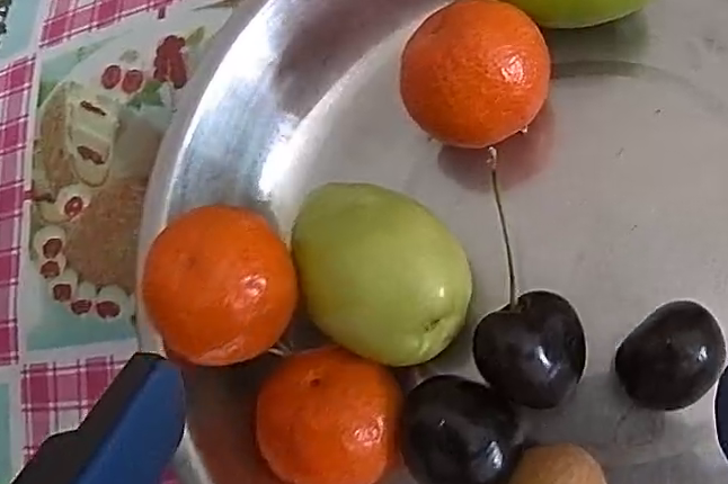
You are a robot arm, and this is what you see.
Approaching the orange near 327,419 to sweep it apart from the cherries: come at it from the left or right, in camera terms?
Right
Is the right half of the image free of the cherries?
No
